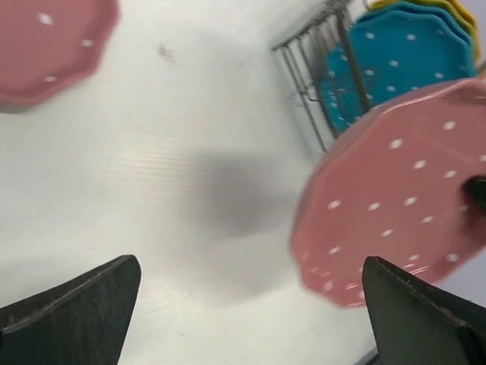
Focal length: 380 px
the dish rack at column 307, row 68 less than 60 cm from the end effector fingertips -> yes
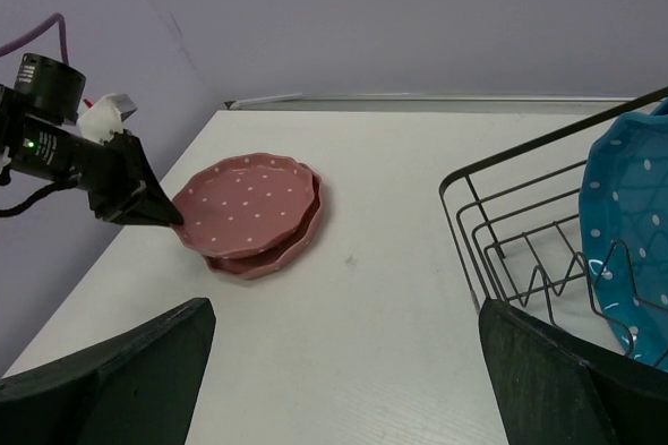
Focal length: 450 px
the blue white-dotted scalloped plate at column 648, row 236 less than 10 cm from the end effector fingertips -> no
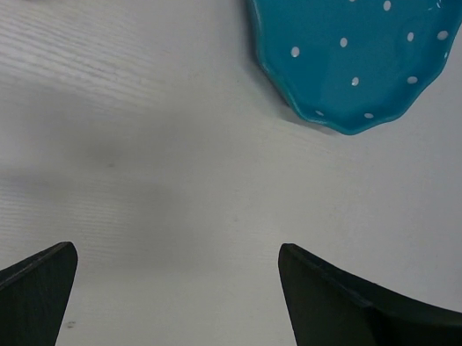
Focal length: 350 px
the flat blue plate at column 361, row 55 less than 40 cm from the end effector fingertips -> yes
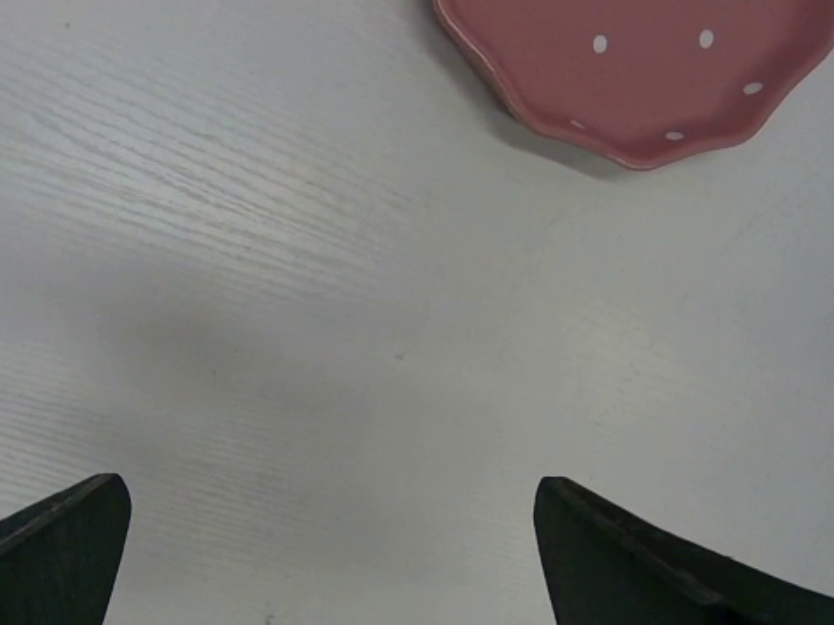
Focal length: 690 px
the loose pink plate at column 642, row 62 less than 10 cm from the end effector fingertips -> no
